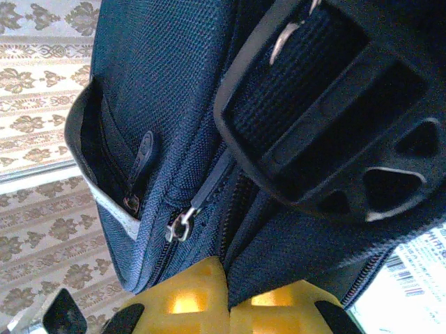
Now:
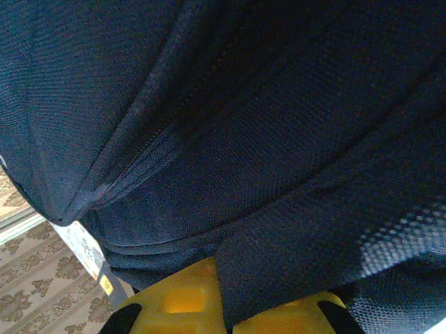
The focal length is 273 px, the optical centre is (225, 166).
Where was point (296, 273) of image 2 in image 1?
moved
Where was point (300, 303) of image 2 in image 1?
on the gripper
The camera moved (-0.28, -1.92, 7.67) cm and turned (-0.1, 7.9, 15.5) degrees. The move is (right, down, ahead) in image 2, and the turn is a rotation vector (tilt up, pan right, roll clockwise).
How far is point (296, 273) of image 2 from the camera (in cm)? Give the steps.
Same point in image 1: it moved, so can't triangulate
Depth ≈ 5.9 cm
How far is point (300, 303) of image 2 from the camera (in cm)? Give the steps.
Same point in image 1: it moves with the camera, so can't triangulate
Depth ≈ 6.2 cm
